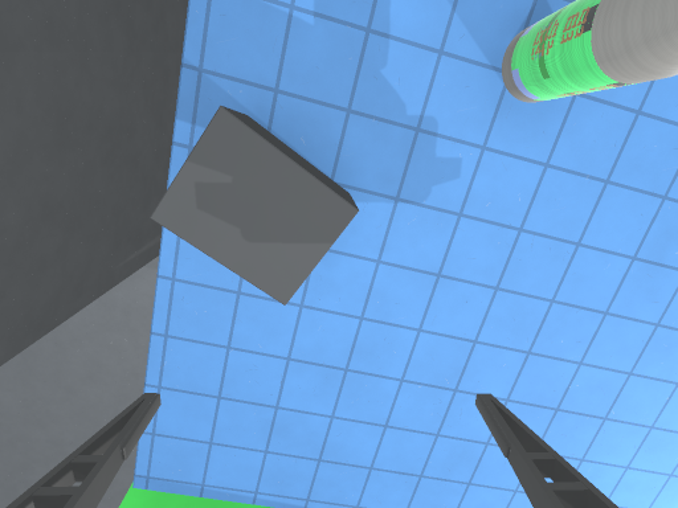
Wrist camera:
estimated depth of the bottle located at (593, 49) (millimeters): 186
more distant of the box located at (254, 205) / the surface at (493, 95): surface at (493, 95)
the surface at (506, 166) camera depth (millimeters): 299
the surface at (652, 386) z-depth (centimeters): 37
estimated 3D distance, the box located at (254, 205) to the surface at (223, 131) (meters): 0.05
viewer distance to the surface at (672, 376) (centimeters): 37
